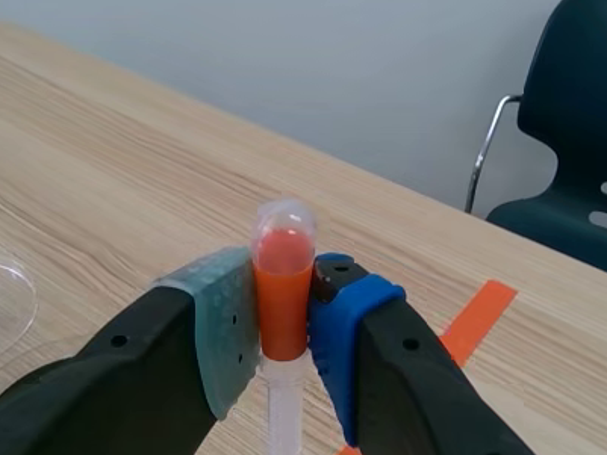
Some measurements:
Work out how far the surface at (495, 183) is from the camera's viewpoint.
(1) 103.9 cm (2) 55.8 cm
-> 1
From this vantage point, how far off is the dropper at (282, 310)?
(1) 5.6 cm (2) 1.5 cm (3) 10.7 cm (4) 2.9 cm
-> 3
How far away from the viewer does the surface at (79, 47) sit?
(1) 45.1 cm (2) 98.2 cm (3) 213.6 cm
-> 2
depth of the surface at (436, 404)
(1) 7.0 cm (2) 11.1 cm
-> 1
The surface at (601, 445) — depth?
(1) 39.2 cm (2) 18.2 cm (3) 26.7 cm
-> 3
how far away is the surface at (565, 292) from the camera in this shot
(1) 36.1 cm (2) 55.9 cm
-> 1
